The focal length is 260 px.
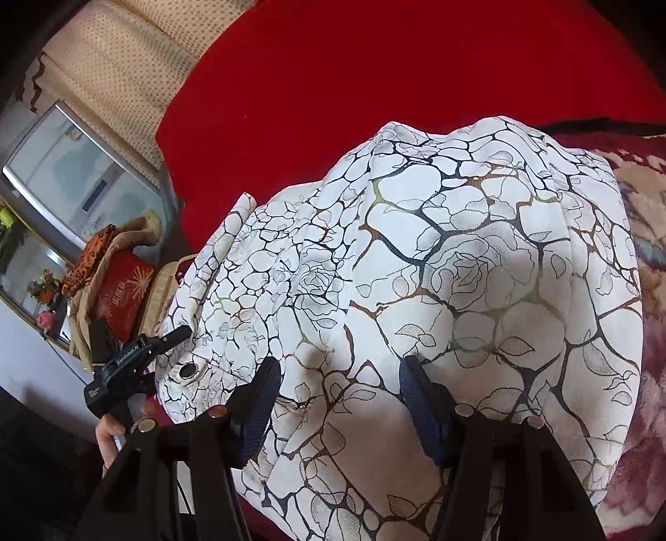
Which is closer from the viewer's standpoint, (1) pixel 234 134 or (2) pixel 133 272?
(1) pixel 234 134

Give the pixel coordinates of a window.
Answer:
(71, 175)

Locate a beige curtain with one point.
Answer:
(125, 63)

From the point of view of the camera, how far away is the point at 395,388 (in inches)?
4.64

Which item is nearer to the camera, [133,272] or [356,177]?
[356,177]

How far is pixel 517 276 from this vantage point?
9.7 cm

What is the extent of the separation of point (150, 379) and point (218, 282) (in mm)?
165

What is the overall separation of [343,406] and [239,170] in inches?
21.64

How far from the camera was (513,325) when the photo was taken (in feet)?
0.299

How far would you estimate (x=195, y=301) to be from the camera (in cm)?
29.7

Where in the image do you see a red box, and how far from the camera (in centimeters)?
(121, 291), 63.8 centimeters

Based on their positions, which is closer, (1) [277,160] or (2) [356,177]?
(2) [356,177]

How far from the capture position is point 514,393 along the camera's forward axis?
0.080m

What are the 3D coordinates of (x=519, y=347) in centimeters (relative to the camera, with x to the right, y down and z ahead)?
(7.6, 2.3, 8.6)

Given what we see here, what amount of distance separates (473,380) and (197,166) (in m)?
0.774

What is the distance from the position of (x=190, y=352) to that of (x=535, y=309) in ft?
1.084

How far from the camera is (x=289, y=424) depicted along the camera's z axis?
14.9 centimetres

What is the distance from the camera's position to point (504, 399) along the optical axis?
0.082 metres

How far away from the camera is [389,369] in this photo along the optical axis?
123mm

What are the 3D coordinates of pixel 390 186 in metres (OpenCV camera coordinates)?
(0.034, -0.068, 0.154)
